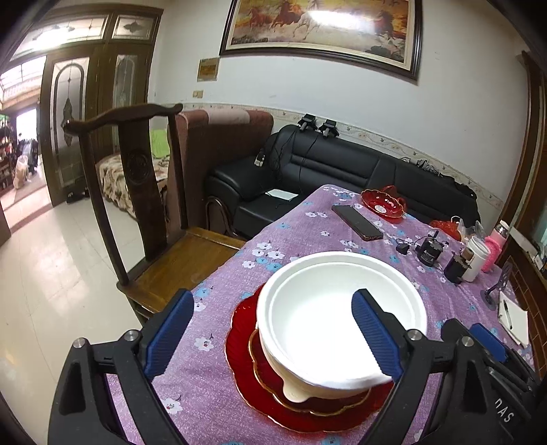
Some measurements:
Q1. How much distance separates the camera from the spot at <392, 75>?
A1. 111.7 cm.

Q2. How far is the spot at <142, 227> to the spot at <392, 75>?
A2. 191.2 cm.

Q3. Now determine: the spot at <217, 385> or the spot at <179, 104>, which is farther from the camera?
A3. The spot at <179, 104>.

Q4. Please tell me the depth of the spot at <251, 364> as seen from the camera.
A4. 17.9 cm.

